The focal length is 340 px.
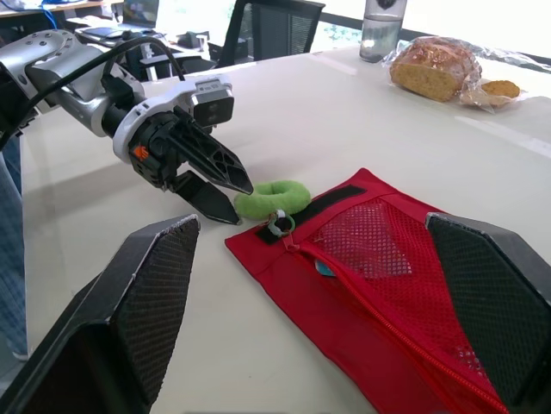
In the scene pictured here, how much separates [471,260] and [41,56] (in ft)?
1.15

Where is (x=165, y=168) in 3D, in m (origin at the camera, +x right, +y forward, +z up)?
(-0.097, 0.288, 0.033)

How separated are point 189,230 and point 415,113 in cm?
50.0

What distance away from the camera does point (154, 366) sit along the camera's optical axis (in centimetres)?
6.9

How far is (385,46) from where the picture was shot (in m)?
0.68

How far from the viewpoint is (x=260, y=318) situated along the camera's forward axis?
0.790 feet

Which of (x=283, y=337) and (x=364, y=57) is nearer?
(x=283, y=337)

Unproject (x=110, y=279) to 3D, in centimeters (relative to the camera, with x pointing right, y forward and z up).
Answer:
(-3.3, 6.5, -1.4)

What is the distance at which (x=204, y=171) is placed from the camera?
26.8 centimetres

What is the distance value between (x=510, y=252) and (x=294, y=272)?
0.679ft

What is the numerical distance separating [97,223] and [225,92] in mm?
176

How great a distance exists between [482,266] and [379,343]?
0.533 ft

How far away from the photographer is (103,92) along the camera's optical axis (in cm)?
29.2

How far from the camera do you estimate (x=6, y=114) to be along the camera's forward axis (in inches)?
11.19

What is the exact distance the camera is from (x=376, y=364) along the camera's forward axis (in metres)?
0.21

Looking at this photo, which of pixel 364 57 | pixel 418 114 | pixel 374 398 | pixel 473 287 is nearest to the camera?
pixel 473 287

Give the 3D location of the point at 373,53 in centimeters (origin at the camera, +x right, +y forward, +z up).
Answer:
(19.9, 70.1, 32.2)

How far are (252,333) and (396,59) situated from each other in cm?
53.3

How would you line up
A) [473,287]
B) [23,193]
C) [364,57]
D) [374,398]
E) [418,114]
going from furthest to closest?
[364,57] → [418,114] → [23,193] → [374,398] → [473,287]

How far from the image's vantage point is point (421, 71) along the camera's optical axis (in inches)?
21.18

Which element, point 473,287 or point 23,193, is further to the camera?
point 23,193

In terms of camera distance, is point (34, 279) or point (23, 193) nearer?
point (34, 279)

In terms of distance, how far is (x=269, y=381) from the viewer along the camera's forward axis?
0.20 meters
